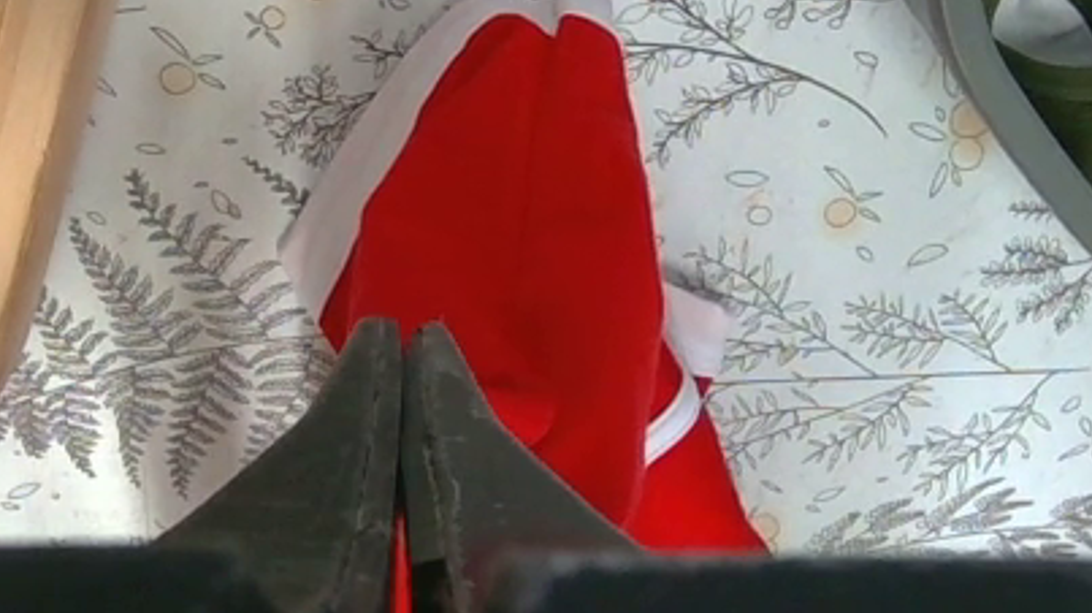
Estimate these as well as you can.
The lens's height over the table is 0.29m.
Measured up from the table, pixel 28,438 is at 0.00m.
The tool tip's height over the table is 0.15m.
